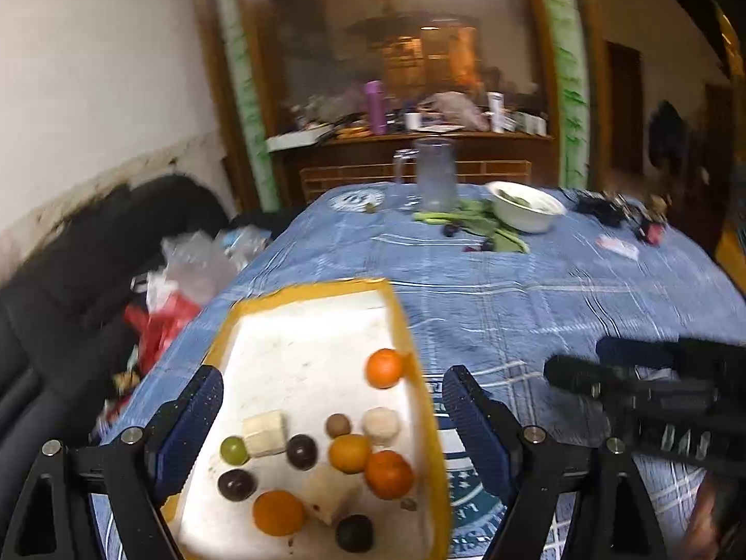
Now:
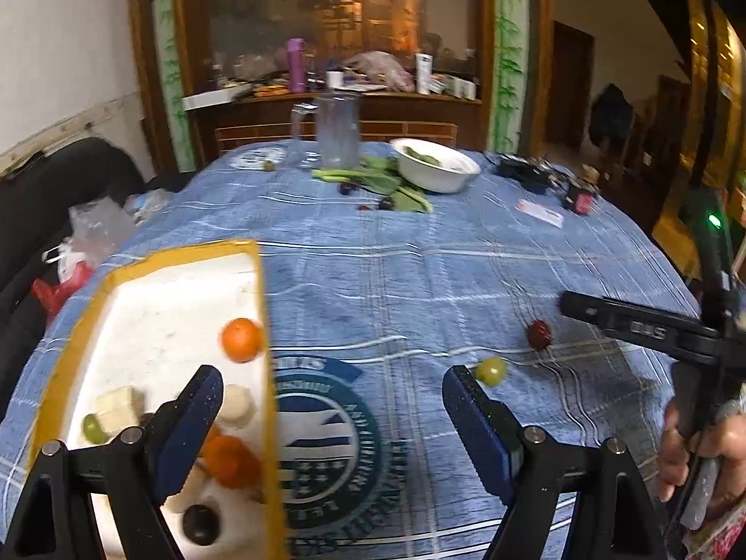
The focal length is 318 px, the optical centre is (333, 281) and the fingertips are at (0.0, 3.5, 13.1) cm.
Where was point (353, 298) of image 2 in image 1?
[475, 331]
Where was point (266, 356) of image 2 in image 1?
[415, 382]
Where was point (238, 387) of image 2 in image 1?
[386, 409]
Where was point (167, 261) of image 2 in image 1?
[297, 296]
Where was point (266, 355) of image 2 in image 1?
[415, 381]
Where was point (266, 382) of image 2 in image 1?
[417, 404]
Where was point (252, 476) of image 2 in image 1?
[406, 487]
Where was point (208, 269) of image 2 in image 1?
[338, 304]
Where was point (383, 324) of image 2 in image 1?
[505, 352]
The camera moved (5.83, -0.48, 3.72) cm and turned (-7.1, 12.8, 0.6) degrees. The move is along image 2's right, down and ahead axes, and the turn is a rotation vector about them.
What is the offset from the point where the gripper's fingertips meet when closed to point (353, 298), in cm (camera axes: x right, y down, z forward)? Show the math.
Same point in image 1: (475, 331)
Lens distortion: too large to triangulate
Estimated depth ≈ 30.3 cm
Right of the camera ≈ 2.0 cm
Down from the camera ≈ 1.5 cm
Offset = (right, down, depth) - fingertips = (2.0, 1.5, 30.3) - (0.0, 3.5, 13.1) = (2.0, -2.0, 17.2) cm
Between the fingers? no
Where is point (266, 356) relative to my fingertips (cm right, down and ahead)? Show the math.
Same point in image 1: (415, 382)
Lens distortion: too large to triangulate
Estimated depth ≈ 19.7 cm
Right of the camera ≈ -4.3 cm
Down from the camera ≈ 4.8 cm
Offset = (right, down, depth) - fingertips = (-4.3, 4.8, 19.7) - (0.0, 3.5, 13.1) = (-4.3, 1.3, 6.6) cm
Between the fingers? no
